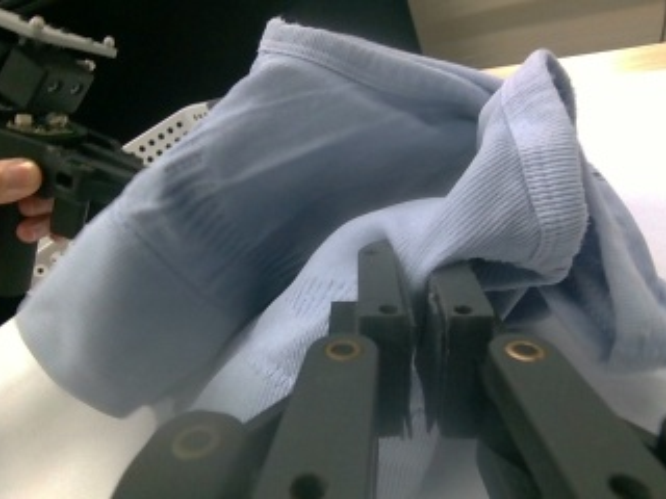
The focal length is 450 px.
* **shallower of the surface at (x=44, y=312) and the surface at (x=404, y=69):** The surface at (x=404, y=69)
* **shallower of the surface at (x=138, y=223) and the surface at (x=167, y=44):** The surface at (x=138, y=223)
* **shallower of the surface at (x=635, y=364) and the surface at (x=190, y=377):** The surface at (x=635, y=364)
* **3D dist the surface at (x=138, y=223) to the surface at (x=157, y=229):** 0.007m
